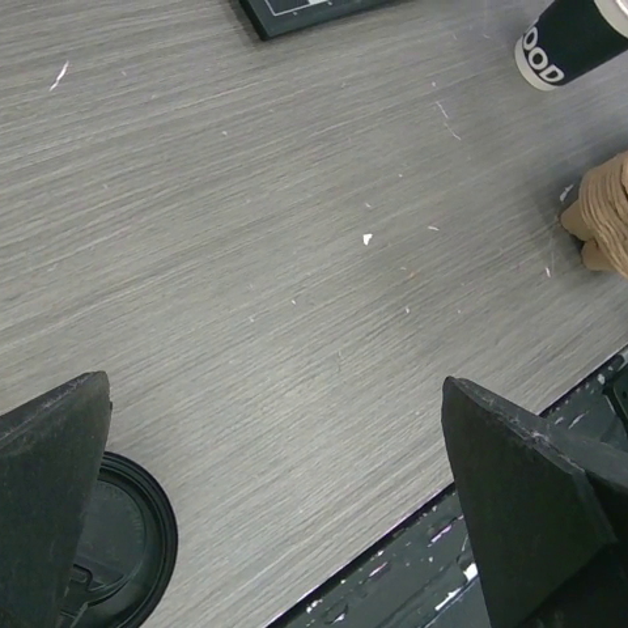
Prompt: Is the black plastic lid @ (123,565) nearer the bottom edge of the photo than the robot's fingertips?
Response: Yes.

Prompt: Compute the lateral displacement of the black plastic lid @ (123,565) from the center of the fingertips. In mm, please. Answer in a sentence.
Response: Seen from the wrist camera, the black plastic lid @ (123,565) is offset from the fingertips by 76 mm to the left.

